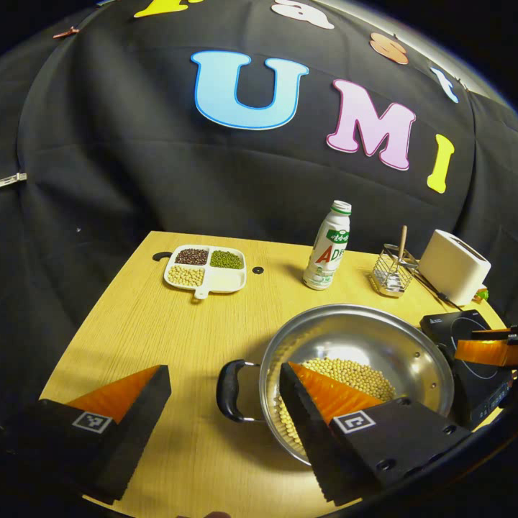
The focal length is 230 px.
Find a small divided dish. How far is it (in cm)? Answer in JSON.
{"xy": [223, 279], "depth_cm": 43.8}
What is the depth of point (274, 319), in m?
0.374
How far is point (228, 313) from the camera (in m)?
0.377
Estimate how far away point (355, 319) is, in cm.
28.2
